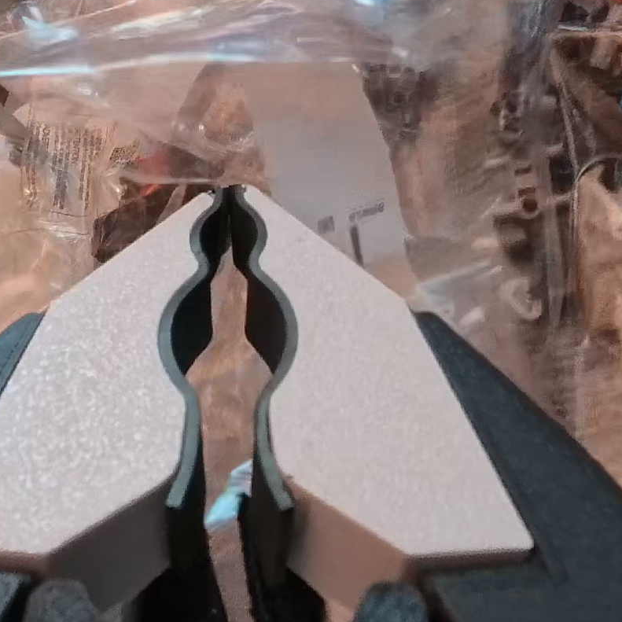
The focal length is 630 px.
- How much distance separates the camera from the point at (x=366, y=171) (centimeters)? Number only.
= 20.6
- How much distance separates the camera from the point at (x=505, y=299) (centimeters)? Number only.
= 20.8
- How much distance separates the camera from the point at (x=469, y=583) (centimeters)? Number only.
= 6.6
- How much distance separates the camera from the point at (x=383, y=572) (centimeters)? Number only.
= 6.8
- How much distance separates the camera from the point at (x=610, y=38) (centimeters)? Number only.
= 20.3
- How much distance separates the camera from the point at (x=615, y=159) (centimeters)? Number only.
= 20.0
